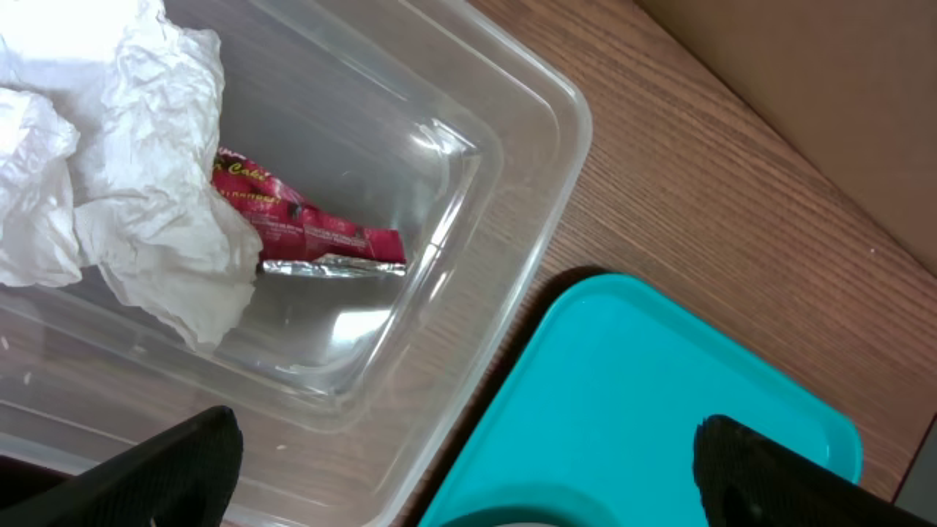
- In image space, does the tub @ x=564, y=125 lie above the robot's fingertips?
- yes
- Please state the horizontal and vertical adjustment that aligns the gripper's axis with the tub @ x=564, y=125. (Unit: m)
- 0.035 metres to the right, 0.042 metres up
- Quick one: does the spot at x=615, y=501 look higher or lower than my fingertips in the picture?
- lower
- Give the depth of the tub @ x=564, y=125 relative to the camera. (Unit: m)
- 0.173 metres
